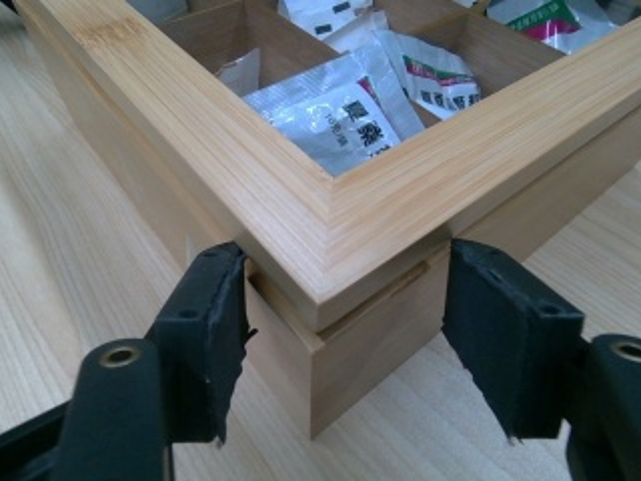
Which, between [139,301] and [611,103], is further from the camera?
[139,301]

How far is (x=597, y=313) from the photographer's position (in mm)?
185

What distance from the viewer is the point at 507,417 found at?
7.6 centimetres

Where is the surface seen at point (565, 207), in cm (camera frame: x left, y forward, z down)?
(-10.4, 18.6, -1.4)

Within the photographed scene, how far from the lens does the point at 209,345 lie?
67mm

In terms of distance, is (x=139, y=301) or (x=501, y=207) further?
(x=139, y=301)

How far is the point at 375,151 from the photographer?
0.466ft

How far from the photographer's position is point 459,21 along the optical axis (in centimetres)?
18.8

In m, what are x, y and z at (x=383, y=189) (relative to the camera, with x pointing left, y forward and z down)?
(-0.013, 0.088, -0.010)

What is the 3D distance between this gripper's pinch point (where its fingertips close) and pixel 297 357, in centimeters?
3.1

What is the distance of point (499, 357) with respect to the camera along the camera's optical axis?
78mm

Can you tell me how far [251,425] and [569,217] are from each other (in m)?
0.17

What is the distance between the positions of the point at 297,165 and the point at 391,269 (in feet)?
0.10

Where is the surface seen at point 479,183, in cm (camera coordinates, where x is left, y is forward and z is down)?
(-3.3, 9.0, -1.2)

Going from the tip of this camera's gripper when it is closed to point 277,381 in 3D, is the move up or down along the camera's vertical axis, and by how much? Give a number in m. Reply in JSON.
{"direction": "down", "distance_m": 0.037}

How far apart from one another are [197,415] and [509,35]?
0.18 meters

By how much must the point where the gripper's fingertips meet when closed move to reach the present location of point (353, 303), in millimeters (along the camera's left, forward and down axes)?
(0, -32, 5)

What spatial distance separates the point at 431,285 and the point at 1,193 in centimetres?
22.6

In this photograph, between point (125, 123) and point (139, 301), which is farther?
point (139, 301)

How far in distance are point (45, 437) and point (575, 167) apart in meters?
0.16

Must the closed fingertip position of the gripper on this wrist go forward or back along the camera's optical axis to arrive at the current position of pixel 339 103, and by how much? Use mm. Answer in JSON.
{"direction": "forward", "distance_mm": 30}

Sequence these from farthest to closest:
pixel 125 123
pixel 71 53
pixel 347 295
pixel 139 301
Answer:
pixel 139 301
pixel 71 53
pixel 125 123
pixel 347 295

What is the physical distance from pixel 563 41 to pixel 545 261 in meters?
0.10

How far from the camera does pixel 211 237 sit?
0.363ft

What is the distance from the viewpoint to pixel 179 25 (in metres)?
0.18

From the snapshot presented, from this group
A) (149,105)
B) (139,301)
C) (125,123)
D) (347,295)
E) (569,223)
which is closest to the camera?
(347,295)

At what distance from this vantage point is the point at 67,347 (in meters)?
0.17
